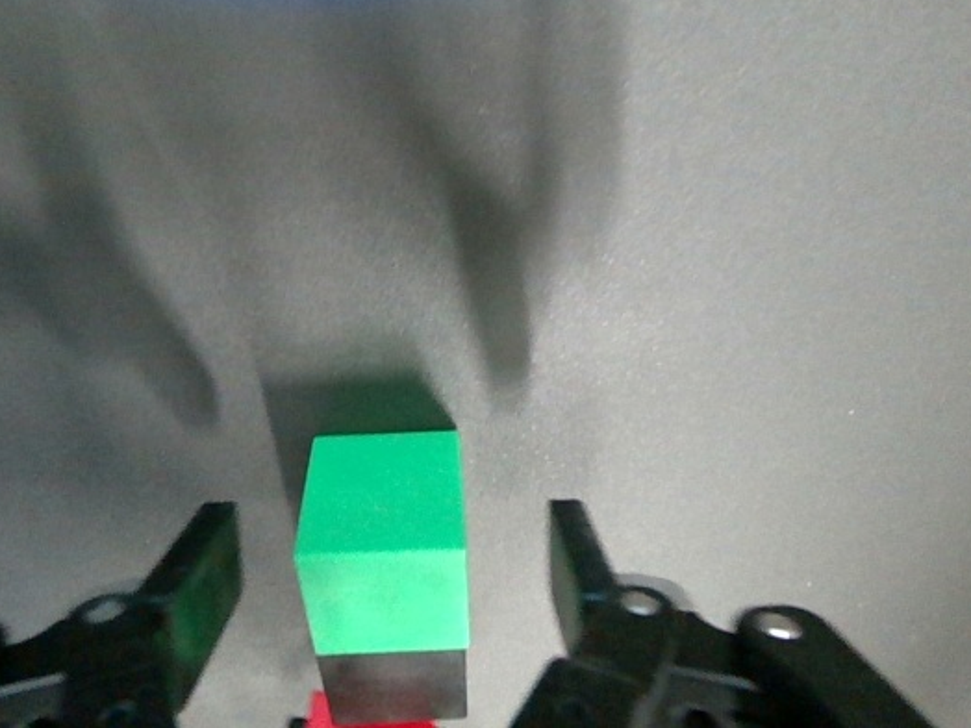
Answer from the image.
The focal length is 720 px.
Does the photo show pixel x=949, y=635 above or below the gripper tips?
Below
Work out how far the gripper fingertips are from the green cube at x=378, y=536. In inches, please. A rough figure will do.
1 inch
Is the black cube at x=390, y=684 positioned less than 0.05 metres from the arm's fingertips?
Yes
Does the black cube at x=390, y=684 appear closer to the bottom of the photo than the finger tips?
Yes
